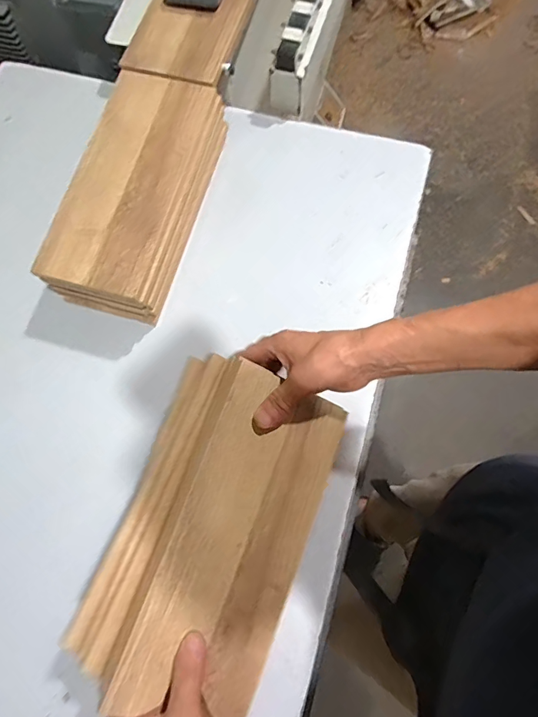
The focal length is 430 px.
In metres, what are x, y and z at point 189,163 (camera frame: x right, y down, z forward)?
(-0.097, -0.240, 0.534)

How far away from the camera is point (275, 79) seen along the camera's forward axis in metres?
0.620

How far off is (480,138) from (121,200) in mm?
1750

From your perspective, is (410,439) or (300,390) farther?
(410,439)

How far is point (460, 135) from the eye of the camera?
1761mm

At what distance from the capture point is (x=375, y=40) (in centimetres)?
188.9

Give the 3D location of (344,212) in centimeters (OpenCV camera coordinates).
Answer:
(10.7, -20.8, 62.0)

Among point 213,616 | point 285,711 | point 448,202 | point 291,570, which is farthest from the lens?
point 448,202

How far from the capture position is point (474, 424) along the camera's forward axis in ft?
4.874

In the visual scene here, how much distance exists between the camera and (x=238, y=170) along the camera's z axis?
0.669 meters

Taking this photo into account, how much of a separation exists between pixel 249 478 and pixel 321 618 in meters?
0.216

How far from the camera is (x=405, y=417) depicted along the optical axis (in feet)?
4.958

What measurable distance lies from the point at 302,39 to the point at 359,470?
57.7 centimetres

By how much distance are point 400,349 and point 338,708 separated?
4.572 ft

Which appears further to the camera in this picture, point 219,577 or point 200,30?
point 200,30

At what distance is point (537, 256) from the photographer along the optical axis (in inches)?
61.04

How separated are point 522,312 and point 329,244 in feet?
1.036

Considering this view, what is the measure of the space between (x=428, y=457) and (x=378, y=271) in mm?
1102

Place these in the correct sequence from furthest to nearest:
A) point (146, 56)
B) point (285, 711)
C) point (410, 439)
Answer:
1. point (410, 439)
2. point (146, 56)
3. point (285, 711)

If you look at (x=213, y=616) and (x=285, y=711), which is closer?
(x=213, y=616)

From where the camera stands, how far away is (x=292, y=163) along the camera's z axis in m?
0.660

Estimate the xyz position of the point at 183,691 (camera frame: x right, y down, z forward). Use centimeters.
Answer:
(-6.6, 26.0, 33.8)

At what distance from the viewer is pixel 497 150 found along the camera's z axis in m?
1.730
